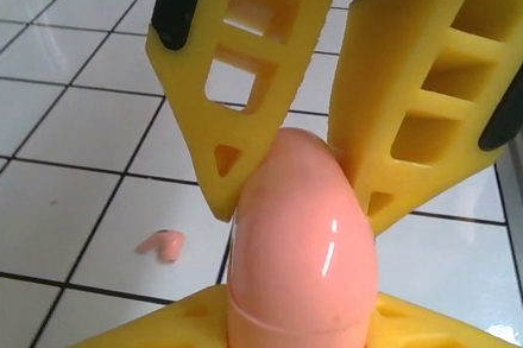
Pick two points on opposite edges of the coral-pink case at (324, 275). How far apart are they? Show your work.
Actual size ≈ 2.1 cm
Edges: (228, 275), (377, 275)
Size in pixels = 377 - 228 = 149 px
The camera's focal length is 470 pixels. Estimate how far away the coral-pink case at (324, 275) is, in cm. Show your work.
Depth = focal length · actual size / size in pixels = 470 · 2.1 / 149 = 6.6 cm
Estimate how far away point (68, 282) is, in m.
0.312
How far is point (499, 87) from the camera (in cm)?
8.2
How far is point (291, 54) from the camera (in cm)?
7.5
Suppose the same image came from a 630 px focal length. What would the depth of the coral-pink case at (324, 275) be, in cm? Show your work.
Depth = focal length · actual size / size in pixels = 630 · 2.1 / 149 = 8.9 cm
